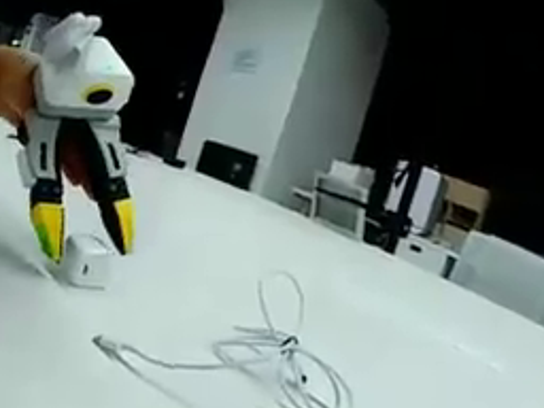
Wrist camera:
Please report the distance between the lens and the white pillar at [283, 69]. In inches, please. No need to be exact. I'd say 121 inches.
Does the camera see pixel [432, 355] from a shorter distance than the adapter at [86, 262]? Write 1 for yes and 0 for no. 0
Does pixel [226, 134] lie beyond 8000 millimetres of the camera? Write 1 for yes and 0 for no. 0
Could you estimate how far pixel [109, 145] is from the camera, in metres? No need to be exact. About 0.40 metres.
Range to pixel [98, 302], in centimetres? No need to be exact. About 33 centimetres.
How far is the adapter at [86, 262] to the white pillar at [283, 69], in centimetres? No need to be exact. roughly 292 centimetres
